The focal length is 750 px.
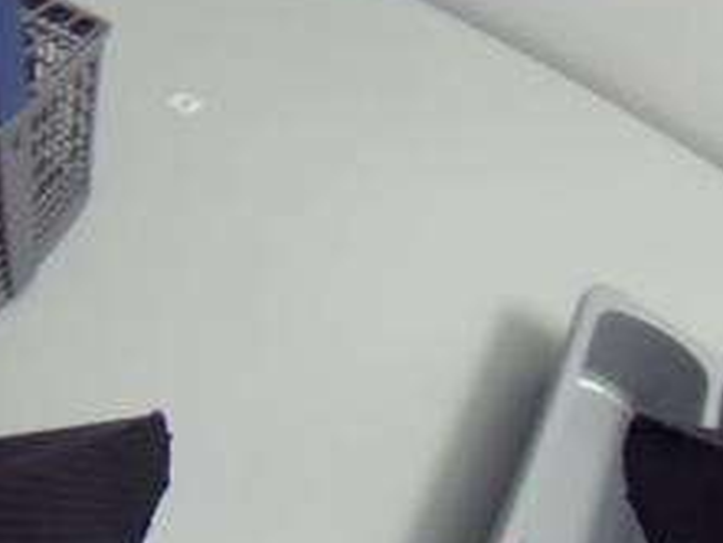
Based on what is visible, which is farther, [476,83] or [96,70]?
[476,83]

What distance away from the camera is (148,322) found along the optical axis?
0.360 metres

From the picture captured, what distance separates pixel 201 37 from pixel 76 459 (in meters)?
0.481

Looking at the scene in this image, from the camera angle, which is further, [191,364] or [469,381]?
[469,381]

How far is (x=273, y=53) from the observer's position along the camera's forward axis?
52.2cm

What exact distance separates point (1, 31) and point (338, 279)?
0.233m

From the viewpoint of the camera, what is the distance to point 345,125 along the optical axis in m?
0.496

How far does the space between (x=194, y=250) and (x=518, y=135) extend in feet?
0.907

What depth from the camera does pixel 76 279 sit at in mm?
360

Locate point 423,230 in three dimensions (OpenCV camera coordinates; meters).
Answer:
(0.038, -0.025, 0.457)

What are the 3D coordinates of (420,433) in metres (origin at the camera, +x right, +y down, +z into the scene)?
(0.029, 0.081, 0.367)

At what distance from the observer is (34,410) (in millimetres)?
312

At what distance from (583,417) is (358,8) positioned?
0.384m

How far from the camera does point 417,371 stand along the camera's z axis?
390mm

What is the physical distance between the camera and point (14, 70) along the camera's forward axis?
0.806 ft

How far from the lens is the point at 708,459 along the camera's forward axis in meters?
0.079

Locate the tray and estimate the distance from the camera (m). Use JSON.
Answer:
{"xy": [583, 511], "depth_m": 0.364}

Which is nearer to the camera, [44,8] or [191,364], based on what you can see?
[44,8]
